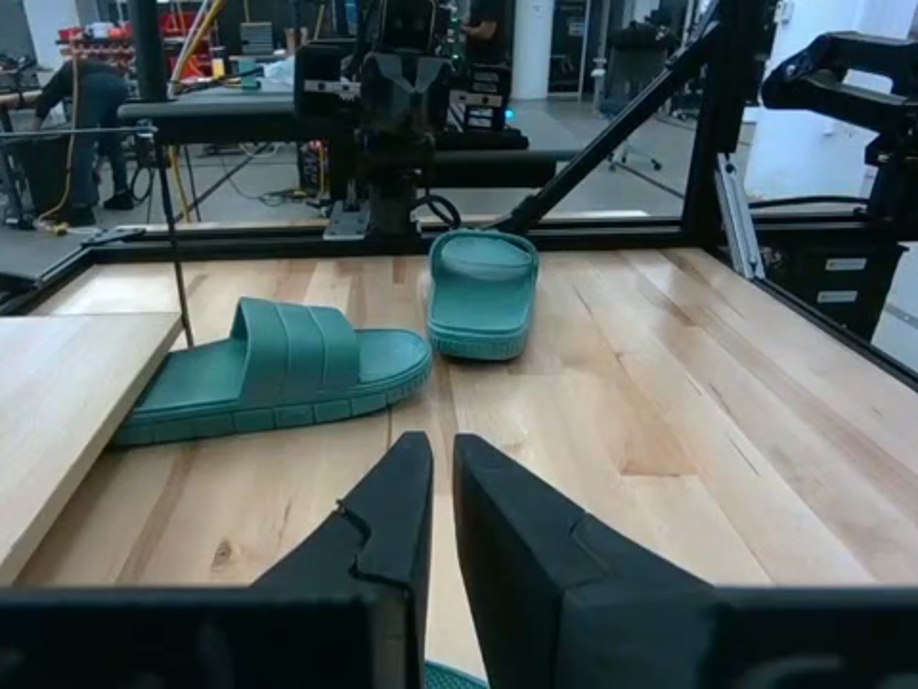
(1) Am I closer to the teal strap at (291,366) or to the teal-green rubber slide at (482,261)?
Solution: the teal strap
